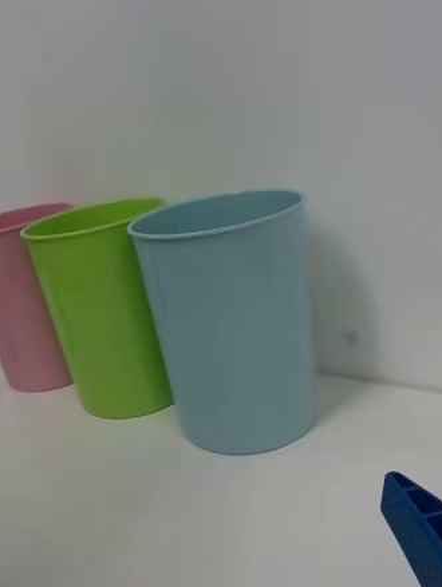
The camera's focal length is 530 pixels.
Operator: How much more distant from the viewpoint is the pink bin at x=10, y=300 than the lime green bin at x=102, y=309? Use millimeters. Format: JSON
Robot: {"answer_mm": 94}
Operator: How far does pixel x=260, y=234 lie from the point of view of this shot? Use millimeters. Format: JSON
Robot: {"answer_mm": 421}
Operator: How far is the pink bin at x=10, y=300 from pixel x=391, y=227? Use millimeters. Format: JSON
Robot: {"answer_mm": 444}
Operator: Looking at this photo, what's the depth of the light blue bin at x=236, y=322? Use millimeters. Format: JSON
Robot: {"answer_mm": 447}
Operator: Please determine how far apart the light blue bin at x=236, y=322 and pixel x=101, y=514 are. Use millimeters. Format: JSON
Robot: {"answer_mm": 208}
Operator: At what distance from the camera does pixel x=391, y=227 appear? Use millimeters. Format: JSON
Robot: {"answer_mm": 517}
